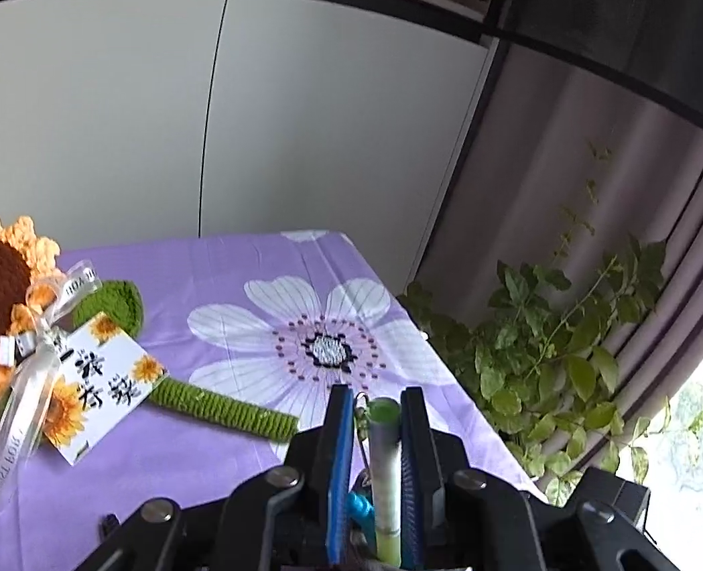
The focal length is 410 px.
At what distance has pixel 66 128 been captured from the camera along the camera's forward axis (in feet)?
1.557

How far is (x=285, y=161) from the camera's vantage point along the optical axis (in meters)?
0.699

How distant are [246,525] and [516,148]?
34.15 inches

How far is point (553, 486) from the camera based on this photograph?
50.0cm

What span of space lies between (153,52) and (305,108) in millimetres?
275

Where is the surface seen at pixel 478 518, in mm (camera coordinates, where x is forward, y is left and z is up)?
(65, -23, -43)

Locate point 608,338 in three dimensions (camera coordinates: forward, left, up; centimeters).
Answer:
(62.1, -45.3, -9.2)

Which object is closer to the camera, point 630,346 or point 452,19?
point 630,346

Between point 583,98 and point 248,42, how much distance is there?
1.937ft

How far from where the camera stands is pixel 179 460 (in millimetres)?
262

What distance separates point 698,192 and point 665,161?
0.259ft

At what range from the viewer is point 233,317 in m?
0.394

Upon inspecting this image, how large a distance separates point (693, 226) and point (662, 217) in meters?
0.061

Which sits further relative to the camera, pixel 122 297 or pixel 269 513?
pixel 122 297

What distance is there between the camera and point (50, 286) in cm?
28.4

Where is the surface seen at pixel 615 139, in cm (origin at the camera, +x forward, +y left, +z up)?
(58.0, -45.6, 26.1)

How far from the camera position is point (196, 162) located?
0.622 metres

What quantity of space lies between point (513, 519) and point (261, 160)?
0.692m

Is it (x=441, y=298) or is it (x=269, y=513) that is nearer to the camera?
(x=269, y=513)

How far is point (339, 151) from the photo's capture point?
733mm

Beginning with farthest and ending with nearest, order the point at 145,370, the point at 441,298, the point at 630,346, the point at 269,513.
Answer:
the point at 441,298 → the point at 630,346 → the point at 145,370 → the point at 269,513

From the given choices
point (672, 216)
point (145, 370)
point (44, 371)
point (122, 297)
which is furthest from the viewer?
point (672, 216)

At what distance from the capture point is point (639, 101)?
0.515 meters
